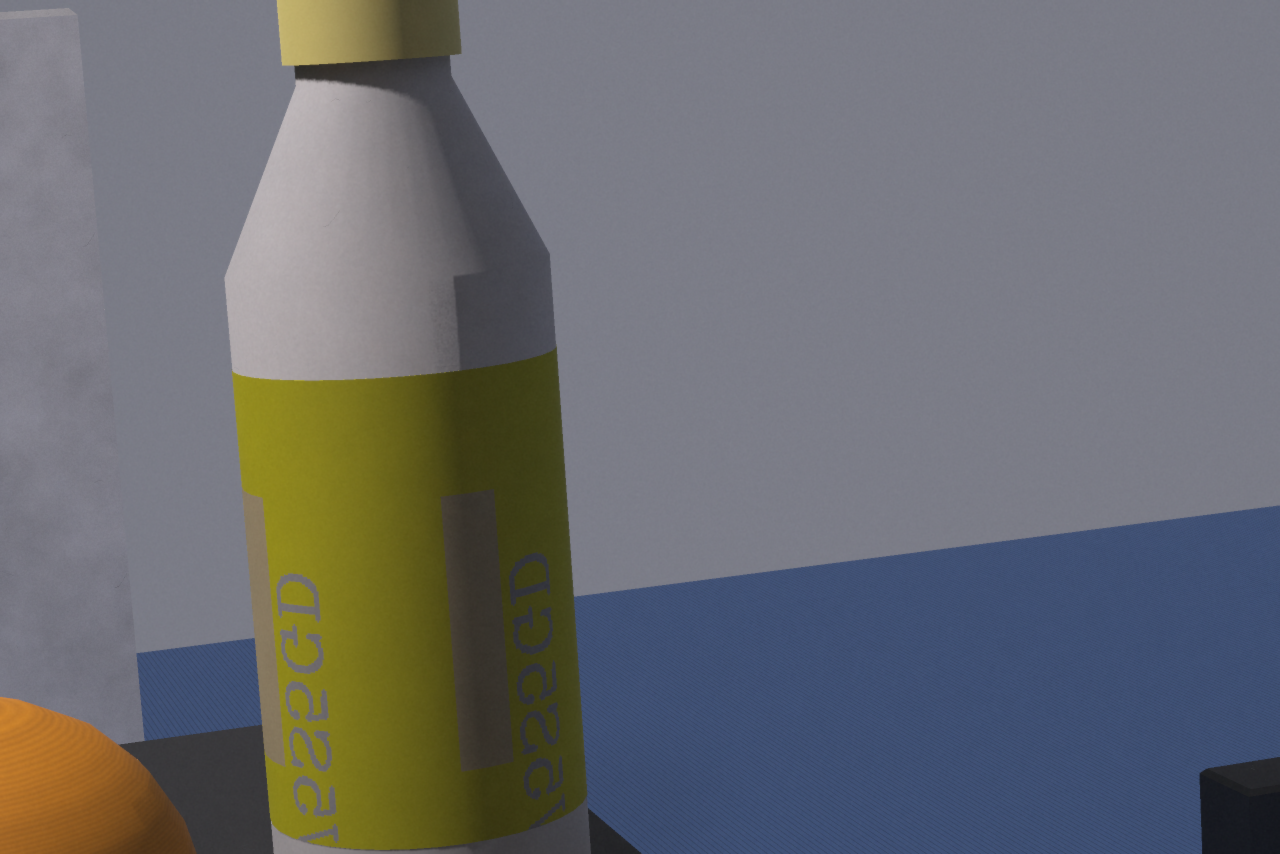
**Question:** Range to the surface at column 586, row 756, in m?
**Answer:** 4.027

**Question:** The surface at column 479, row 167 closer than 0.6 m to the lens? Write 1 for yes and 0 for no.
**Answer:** 1

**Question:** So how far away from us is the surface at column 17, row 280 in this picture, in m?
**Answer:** 1.548

